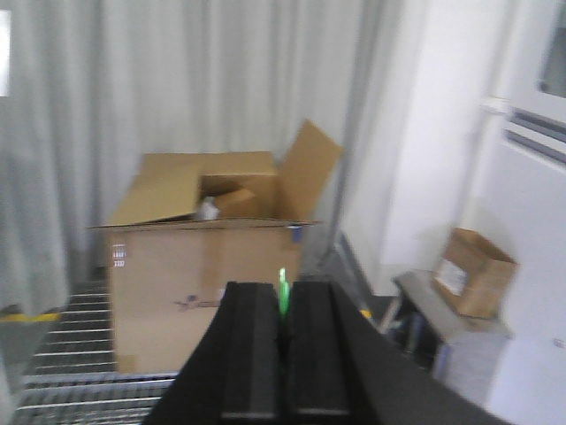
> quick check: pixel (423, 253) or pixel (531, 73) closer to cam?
pixel (531, 73)
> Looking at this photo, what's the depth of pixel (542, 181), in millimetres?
about 1146 millimetres
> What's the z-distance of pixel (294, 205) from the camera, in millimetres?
about 1235 millimetres
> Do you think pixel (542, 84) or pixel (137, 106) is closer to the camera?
pixel (542, 84)
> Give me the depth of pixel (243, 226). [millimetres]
about 1059 millimetres
